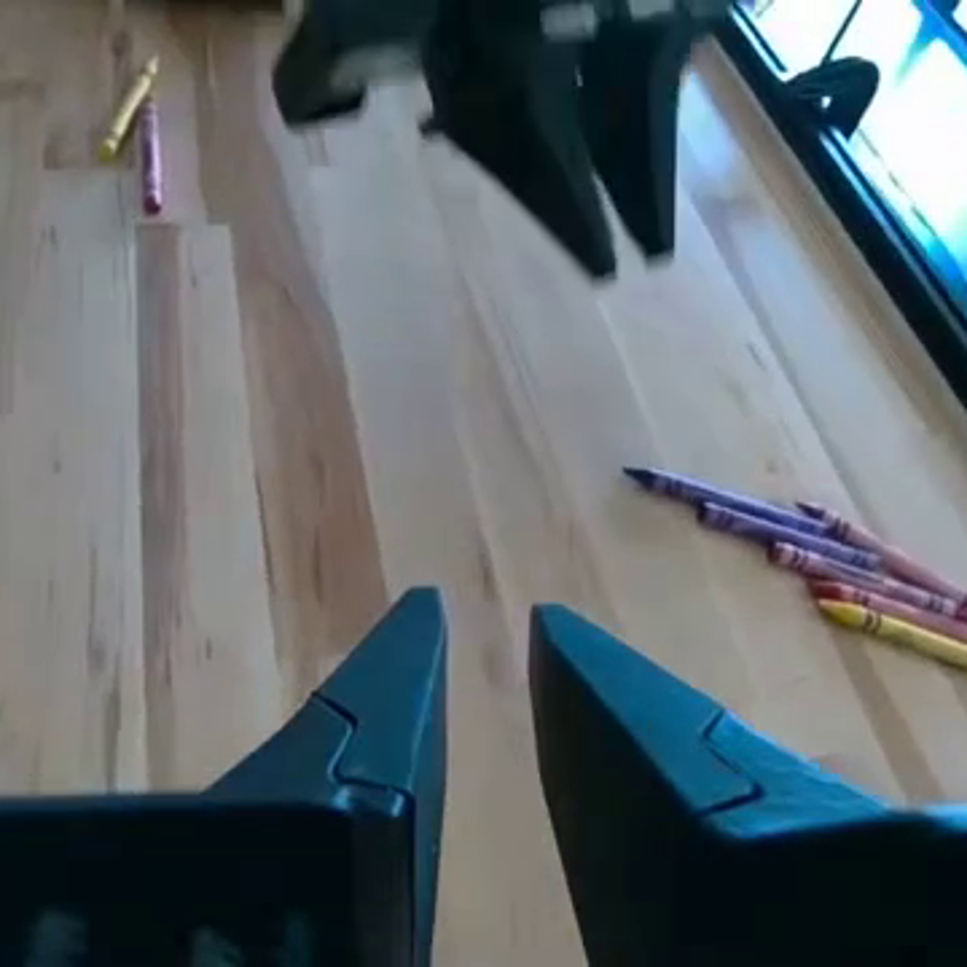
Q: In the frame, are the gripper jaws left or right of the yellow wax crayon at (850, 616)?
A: left
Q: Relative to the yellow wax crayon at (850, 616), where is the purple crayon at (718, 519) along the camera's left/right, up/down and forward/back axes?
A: left 4.8cm, then up 3.9cm, then forward 1.8cm
